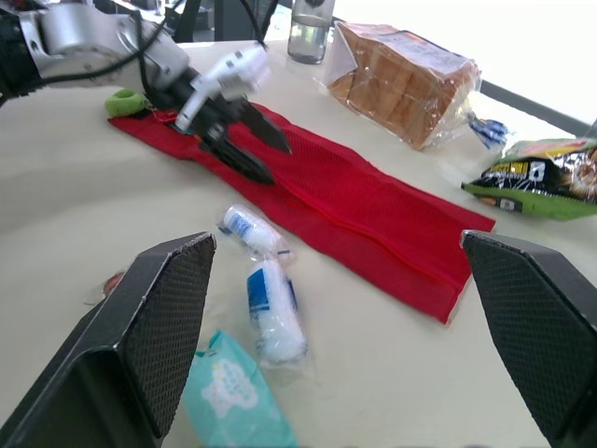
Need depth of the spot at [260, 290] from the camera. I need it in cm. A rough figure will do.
About 29 centimeters from the camera.
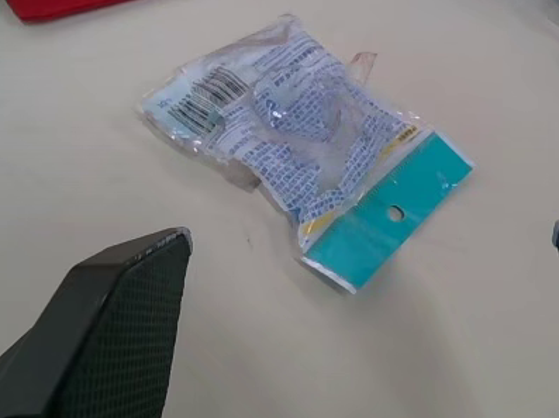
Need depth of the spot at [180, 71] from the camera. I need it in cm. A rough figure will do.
About 18 centimeters from the camera.
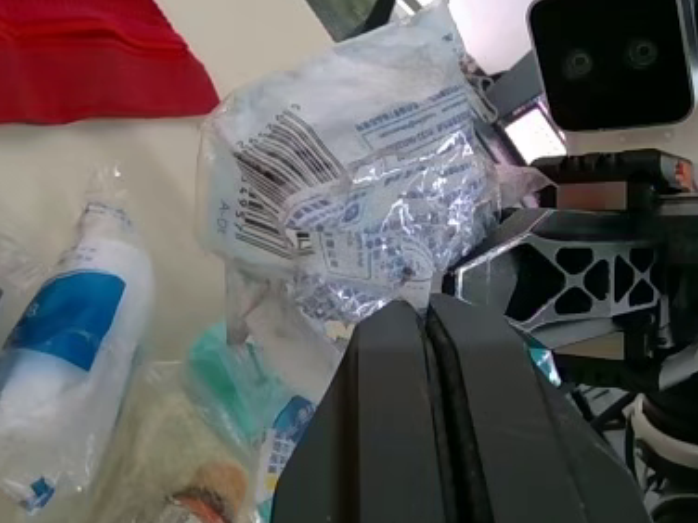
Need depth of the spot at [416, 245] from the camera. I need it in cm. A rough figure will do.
About 11 centimeters from the camera.
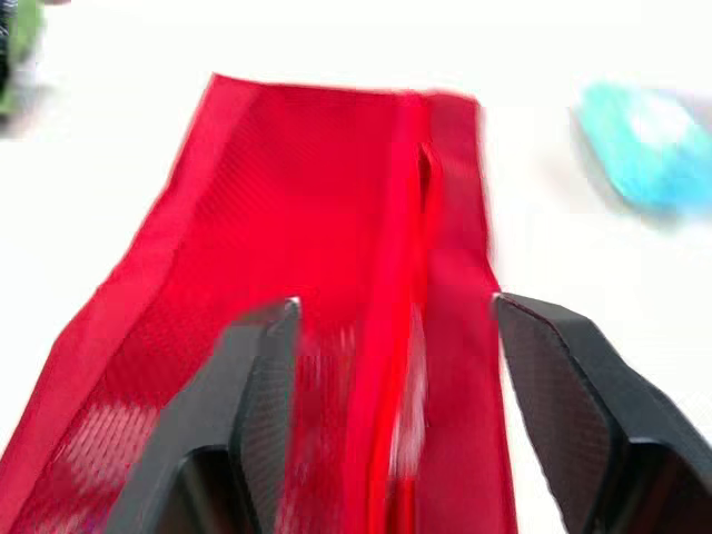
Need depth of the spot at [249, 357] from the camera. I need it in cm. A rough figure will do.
About 7 centimeters from the camera.
